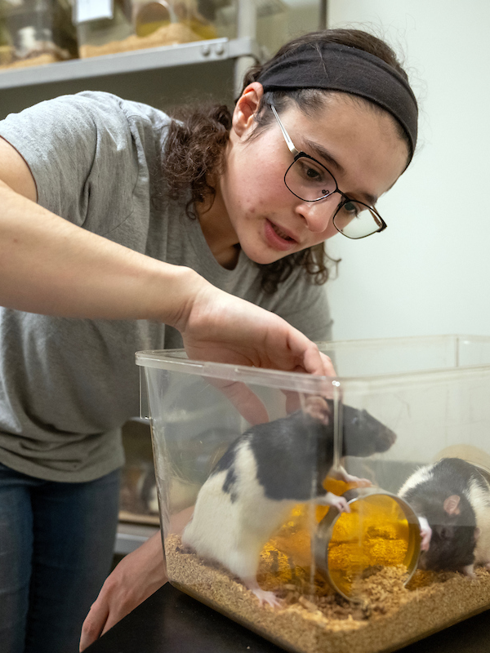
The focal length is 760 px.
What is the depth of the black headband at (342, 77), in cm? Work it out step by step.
Opposite edges: (257, 80), (415, 146)
Real size ≈ 18.7 cm
Size in pixels = sqrt((415 - 257)^2 + (146 - 80)^2) = 171 px
Distance from the camera = focal length * real size / size in pixels = 760 * 18.7 / 171 = 83.1 cm
